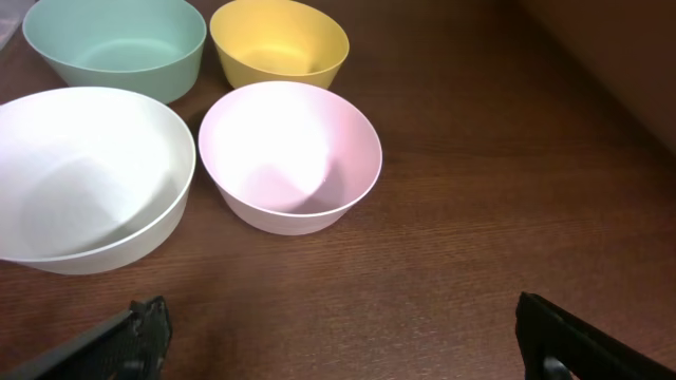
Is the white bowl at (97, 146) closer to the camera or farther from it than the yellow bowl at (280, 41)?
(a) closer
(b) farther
(a) closer
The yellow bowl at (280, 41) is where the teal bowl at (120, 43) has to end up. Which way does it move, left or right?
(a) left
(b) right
(b) right
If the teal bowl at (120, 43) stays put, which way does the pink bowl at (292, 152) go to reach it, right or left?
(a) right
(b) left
(b) left
